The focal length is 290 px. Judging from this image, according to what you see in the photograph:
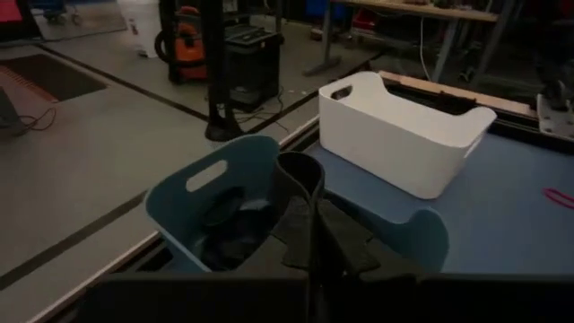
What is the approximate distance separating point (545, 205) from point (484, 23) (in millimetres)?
2159

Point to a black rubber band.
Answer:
[300, 177]

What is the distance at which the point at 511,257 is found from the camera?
0.280 metres

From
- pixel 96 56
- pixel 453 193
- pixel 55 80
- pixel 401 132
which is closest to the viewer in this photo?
pixel 401 132

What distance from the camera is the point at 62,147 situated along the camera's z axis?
1.891 m

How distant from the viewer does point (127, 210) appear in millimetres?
1473

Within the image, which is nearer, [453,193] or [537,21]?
[453,193]

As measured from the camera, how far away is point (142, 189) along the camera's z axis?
5.246 feet

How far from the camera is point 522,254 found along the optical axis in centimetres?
28.3

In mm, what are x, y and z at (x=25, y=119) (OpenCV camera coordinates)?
(-1983, -333, 2161)

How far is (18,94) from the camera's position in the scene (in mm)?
2510

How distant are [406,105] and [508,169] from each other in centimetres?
16.4

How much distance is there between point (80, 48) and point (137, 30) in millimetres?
913

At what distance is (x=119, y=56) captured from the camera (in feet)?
11.249

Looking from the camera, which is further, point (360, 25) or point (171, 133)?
point (360, 25)

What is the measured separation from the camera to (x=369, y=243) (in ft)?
0.233

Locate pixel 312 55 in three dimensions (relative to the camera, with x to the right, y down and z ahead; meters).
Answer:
(0.293, -1.356, 3.610)

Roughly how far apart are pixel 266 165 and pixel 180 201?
0.094 metres
